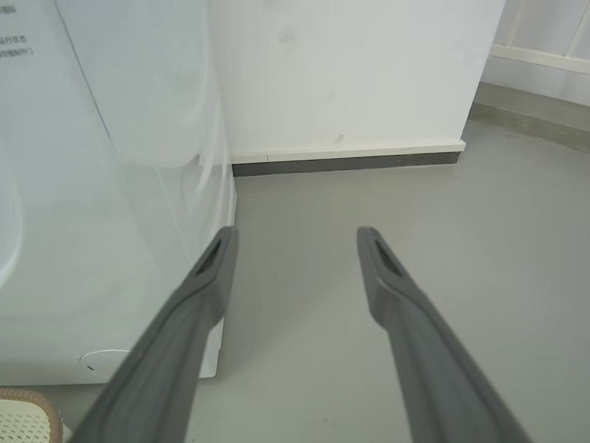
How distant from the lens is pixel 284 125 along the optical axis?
2.788ft

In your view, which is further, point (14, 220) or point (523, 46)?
point (523, 46)

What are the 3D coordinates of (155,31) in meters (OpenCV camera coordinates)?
(-0.141, -0.192, 0.299)

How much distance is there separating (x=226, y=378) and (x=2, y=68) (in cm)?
47.6

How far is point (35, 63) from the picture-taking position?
6.48 inches

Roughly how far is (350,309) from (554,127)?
1069mm

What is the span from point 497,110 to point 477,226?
2.288ft

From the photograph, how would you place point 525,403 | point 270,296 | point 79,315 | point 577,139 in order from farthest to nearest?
point 577,139 > point 270,296 > point 525,403 > point 79,315

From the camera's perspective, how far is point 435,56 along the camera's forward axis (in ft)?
2.48

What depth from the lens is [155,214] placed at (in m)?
0.27

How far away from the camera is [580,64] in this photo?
1082mm

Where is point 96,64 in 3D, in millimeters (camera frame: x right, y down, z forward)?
(-128, -101, 189)

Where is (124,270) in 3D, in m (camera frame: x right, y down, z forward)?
(-0.162, 0.046, 0.286)

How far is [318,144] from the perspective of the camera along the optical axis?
0.89m

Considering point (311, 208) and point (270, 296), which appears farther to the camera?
point (311, 208)

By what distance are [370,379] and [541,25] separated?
140.9 centimetres

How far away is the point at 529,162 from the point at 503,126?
276 millimetres

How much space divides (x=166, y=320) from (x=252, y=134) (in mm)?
841

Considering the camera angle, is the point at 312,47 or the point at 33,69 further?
the point at 312,47

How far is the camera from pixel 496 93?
1268 mm

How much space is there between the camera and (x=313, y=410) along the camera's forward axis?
17.76 inches

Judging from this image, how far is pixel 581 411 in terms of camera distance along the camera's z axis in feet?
1.41

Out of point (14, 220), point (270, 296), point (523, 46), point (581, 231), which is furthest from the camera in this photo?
point (523, 46)
